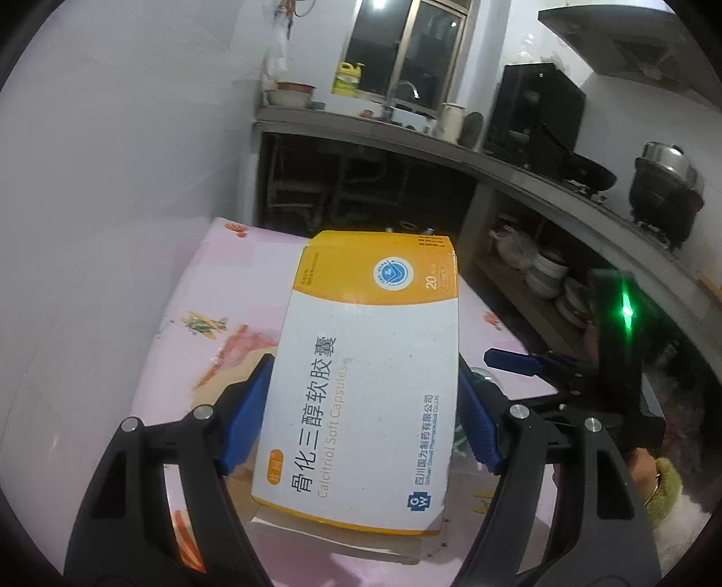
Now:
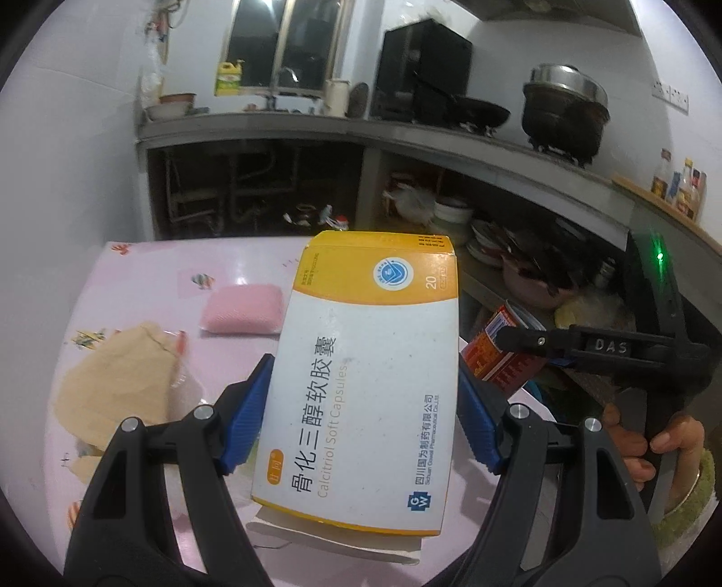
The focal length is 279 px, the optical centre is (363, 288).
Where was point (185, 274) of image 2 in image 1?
hidden
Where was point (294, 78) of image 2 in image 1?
[415, 94]
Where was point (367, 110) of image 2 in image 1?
[479, 142]
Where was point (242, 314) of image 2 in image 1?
hidden
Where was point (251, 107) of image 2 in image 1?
[367, 113]
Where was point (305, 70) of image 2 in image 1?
[422, 87]
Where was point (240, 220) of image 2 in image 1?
[339, 222]
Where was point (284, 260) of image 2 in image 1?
hidden
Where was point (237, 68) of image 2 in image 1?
[356, 70]
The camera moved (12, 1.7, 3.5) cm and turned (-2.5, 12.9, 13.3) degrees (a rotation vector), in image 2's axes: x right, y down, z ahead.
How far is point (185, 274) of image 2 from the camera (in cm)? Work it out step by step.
Same point in image 1: hidden, so can't triangulate
Estimated depth: about 42.2 cm
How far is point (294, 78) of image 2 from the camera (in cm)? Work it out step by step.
Same point in image 1: (415, 94)
Lens distortion: too large to triangulate
Estimated depth: about 136.2 cm
